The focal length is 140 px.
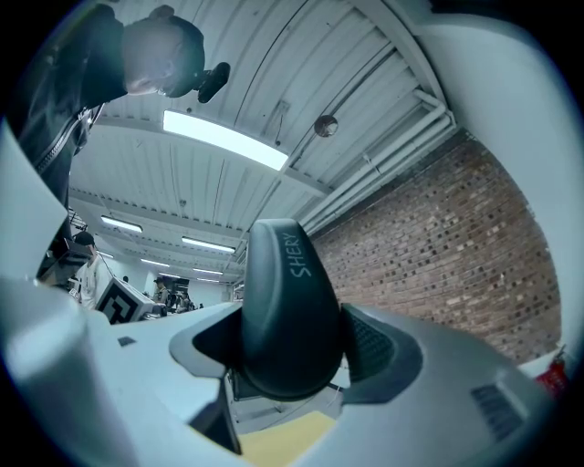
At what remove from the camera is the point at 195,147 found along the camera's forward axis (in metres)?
1.253

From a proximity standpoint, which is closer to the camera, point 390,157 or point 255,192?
point 390,157

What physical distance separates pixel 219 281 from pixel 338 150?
5.363 meters

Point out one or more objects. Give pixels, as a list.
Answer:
- case (287, 301)

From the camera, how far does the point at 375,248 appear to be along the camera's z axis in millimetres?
1476

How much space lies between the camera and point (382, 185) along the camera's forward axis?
59.75 inches

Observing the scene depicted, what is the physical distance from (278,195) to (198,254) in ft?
11.102

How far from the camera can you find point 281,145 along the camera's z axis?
1398mm

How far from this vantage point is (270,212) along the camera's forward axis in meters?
2.543

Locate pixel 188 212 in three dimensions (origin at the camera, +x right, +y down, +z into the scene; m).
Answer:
(-2.028, -0.462, 2.291)

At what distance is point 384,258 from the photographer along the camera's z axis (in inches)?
53.30

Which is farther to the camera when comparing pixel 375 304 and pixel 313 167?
pixel 313 167

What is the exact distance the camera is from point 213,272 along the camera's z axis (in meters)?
4.265

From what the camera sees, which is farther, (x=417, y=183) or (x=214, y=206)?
(x=214, y=206)

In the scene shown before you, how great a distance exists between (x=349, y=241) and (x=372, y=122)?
1492 mm

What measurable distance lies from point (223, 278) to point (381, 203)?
5060mm

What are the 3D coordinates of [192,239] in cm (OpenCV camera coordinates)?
(-208.9, 7.7, 252.3)

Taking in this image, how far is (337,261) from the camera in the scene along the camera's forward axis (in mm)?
1931
